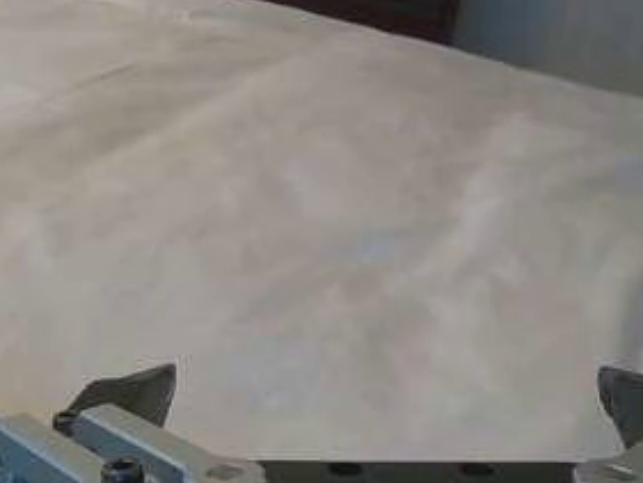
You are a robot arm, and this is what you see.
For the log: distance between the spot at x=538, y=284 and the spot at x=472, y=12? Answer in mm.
2898
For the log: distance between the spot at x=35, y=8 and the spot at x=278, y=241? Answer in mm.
730
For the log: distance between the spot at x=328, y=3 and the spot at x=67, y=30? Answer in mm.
1990
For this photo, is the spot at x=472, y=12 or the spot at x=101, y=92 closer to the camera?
spot at x=101, y=92
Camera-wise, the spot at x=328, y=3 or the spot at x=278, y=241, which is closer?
spot at x=278, y=241
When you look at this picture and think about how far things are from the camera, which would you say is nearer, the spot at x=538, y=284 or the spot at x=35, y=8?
spot at x=538, y=284
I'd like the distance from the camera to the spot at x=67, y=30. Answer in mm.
1067
